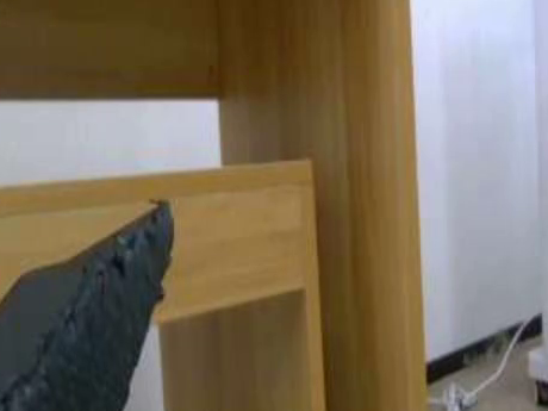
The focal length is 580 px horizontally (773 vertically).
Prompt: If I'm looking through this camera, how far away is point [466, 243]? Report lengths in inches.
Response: 66.3 inches

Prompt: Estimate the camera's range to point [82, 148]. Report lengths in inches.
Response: 43.3 inches

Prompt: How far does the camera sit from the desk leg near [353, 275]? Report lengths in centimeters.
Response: 63.0 centimeters

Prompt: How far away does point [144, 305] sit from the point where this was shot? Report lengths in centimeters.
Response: 11.7 centimeters

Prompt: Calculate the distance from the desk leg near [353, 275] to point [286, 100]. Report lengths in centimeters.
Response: 19.4 centimeters

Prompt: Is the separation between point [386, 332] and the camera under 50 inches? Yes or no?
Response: Yes

